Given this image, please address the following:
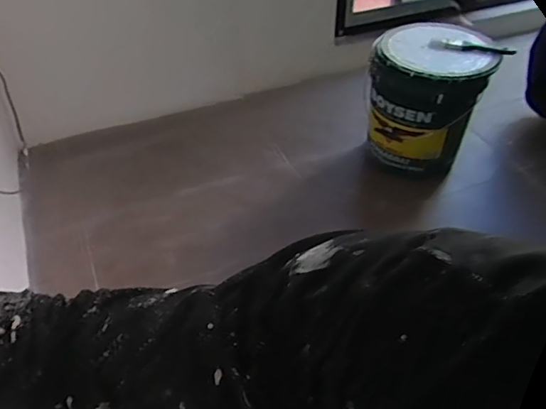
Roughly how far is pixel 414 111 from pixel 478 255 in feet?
4.304

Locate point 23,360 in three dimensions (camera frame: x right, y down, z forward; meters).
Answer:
(-0.140, 0.088, 0.289)

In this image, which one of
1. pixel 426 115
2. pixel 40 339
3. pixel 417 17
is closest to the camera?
pixel 40 339

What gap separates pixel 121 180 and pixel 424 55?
98.1cm

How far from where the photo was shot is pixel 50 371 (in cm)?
29.4

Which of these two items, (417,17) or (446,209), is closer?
(446,209)

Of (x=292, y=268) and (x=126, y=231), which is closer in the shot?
(x=292, y=268)

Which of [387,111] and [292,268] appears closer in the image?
[292,268]

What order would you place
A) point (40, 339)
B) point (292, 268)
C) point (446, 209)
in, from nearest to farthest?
point (292, 268) < point (40, 339) < point (446, 209)

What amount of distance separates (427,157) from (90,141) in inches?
41.85

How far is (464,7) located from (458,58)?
1.324 meters

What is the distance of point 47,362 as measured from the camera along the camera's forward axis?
29.2cm

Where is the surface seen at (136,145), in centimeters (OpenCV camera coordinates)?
(-44.6, -19.1, 167.4)

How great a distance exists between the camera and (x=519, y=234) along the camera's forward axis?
5.376 feet

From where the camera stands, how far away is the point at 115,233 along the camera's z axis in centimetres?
140.4

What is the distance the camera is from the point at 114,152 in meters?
1.642

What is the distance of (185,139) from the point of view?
1715mm

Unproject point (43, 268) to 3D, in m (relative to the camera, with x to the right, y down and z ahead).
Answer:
(-0.605, 0.169, 1.351)

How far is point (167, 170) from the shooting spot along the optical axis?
165.4 centimetres

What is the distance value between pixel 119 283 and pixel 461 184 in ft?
3.494

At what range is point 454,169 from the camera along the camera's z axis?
1589 mm

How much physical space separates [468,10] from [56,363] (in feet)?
9.238

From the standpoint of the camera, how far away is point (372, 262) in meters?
0.242
